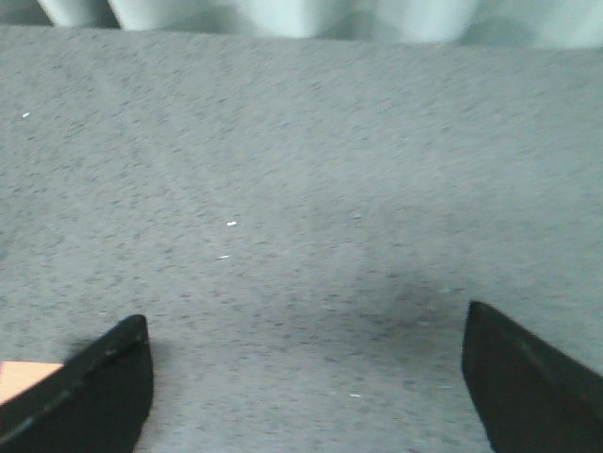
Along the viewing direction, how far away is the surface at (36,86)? Approximately 39.6 cm
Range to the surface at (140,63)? Approximately 40.1 cm
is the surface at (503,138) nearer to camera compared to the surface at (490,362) No
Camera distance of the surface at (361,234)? Approximately 34.2 cm
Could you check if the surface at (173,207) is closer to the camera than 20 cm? No
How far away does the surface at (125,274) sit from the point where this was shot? Approximately 33.8 cm
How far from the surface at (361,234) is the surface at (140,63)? Approximately 23.9 cm
